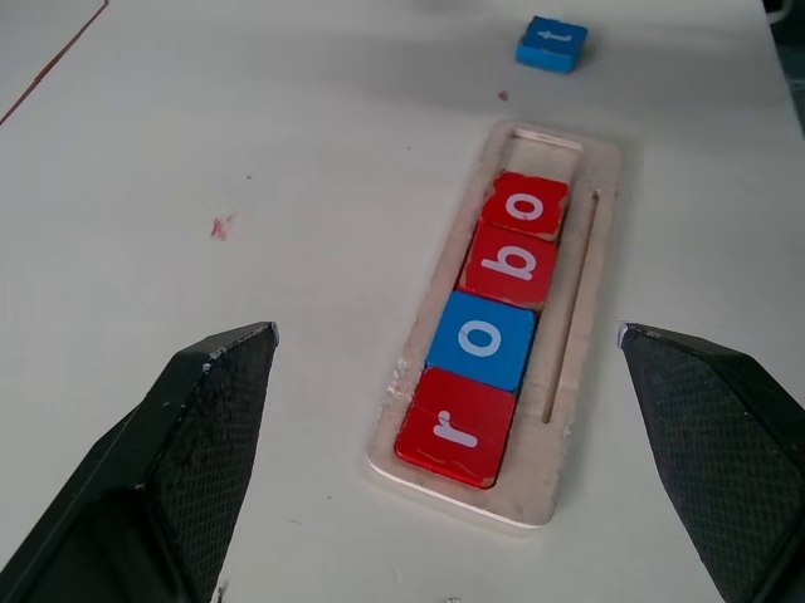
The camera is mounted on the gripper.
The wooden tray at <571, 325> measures 6.1 centimeters across.
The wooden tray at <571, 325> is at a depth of 17.7 centimeters.
